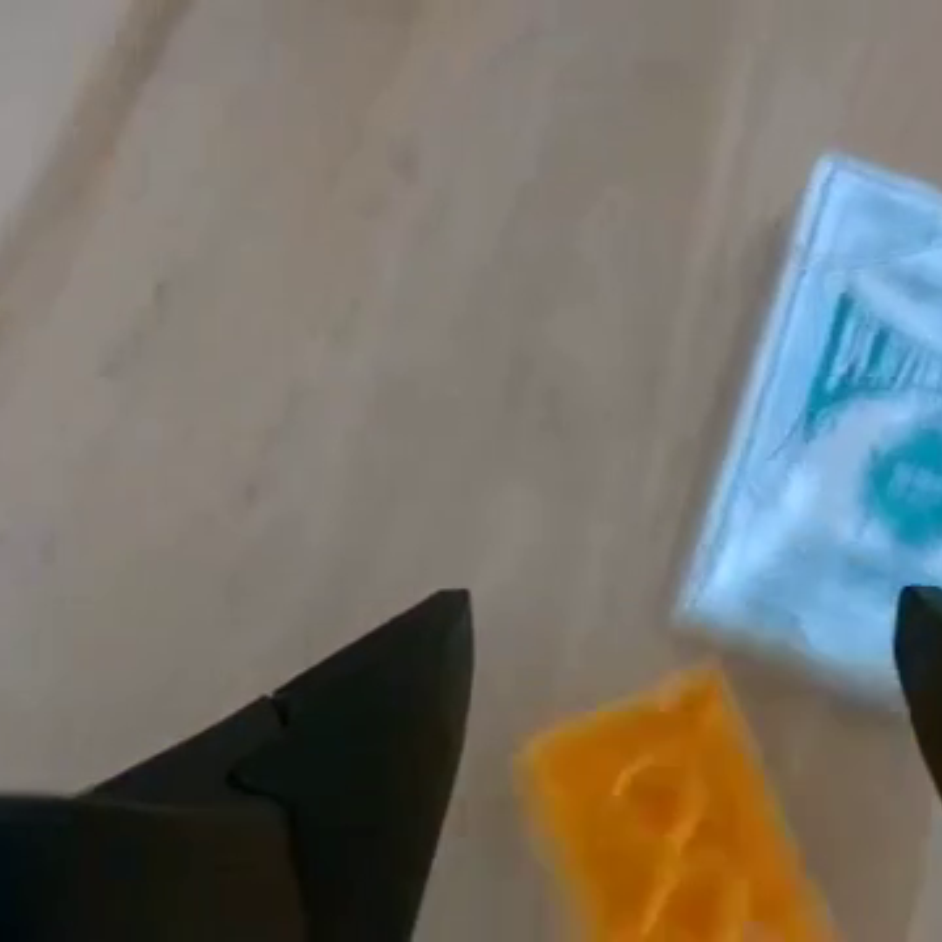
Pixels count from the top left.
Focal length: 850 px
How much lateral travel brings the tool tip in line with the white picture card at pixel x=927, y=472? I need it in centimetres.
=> right: 4.3 cm
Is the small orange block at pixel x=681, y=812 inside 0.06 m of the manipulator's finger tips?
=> yes
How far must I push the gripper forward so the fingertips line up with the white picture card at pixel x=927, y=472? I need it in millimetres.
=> 35 mm
